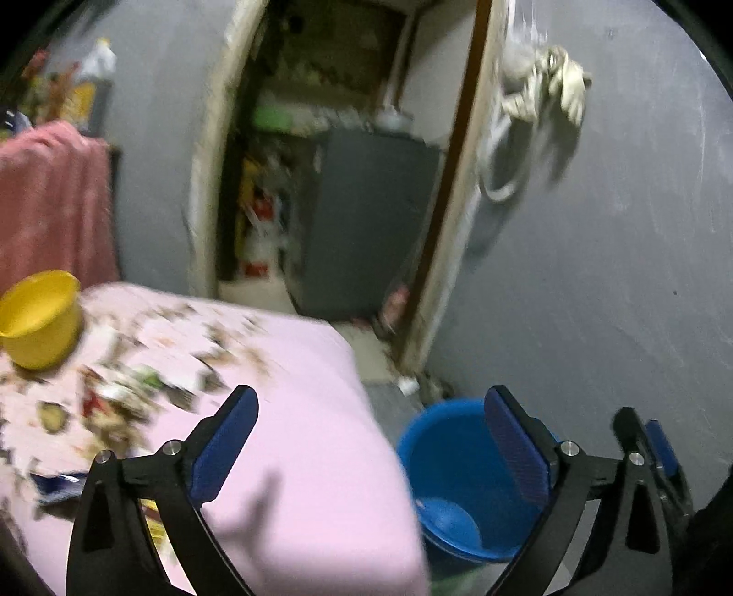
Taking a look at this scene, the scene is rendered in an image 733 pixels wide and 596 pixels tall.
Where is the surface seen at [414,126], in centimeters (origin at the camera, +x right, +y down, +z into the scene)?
(25.0, -98.0, 126.7)

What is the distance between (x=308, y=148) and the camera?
1101mm

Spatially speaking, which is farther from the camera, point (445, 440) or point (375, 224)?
point (375, 224)

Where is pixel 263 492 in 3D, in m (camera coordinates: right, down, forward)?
(-0.067, 0.118, 0.144)

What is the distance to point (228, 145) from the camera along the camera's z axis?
105.3 cm

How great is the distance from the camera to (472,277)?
0.882m

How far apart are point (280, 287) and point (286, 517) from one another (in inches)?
56.59

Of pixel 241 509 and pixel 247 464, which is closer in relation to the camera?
pixel 241 509

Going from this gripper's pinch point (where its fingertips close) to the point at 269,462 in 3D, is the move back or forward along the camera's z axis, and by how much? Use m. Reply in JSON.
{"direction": "forward", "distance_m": 0.034}

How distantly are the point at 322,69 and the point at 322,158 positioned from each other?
1113 millimetres

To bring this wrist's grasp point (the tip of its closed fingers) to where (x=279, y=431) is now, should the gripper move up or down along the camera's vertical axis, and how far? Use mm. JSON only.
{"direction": "down", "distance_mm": 56}

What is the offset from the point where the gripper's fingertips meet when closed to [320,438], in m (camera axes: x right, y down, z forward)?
(-0.035, 0.061, 0.062)

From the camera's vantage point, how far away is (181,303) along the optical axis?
276mm

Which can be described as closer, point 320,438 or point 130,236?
point 320,438

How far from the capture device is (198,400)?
191 mm

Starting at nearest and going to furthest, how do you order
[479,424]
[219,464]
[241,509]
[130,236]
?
[219,464], [241,509], [479,424], [130,236]

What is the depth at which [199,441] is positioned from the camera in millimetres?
67

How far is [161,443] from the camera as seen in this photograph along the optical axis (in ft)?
0.493

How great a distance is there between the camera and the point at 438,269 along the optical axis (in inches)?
34.05

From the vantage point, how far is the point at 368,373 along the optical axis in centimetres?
104.3

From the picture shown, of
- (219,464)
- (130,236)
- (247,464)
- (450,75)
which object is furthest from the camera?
(450,75)

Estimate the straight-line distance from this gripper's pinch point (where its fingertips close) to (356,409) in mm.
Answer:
113

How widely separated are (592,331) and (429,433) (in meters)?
0.464

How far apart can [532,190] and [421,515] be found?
79.9cm

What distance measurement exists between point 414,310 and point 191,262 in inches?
28.41

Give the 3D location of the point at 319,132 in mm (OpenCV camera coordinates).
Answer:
(-197, -715, 965)

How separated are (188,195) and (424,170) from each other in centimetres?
89.9
